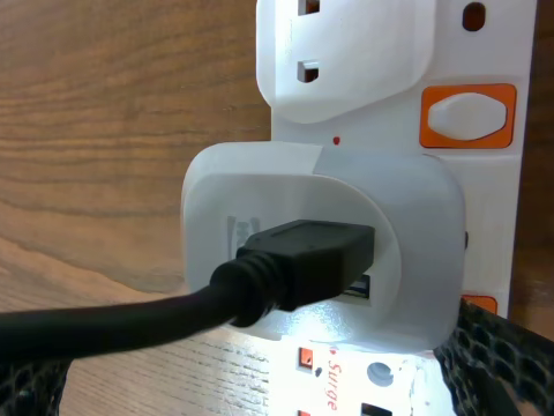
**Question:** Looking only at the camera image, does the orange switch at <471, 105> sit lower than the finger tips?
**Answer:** no

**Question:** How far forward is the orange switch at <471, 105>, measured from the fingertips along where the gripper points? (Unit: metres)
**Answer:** 0.022

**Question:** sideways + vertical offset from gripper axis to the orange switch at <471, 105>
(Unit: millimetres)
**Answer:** right by 59, then up by 56

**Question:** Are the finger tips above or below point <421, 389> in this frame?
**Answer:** above

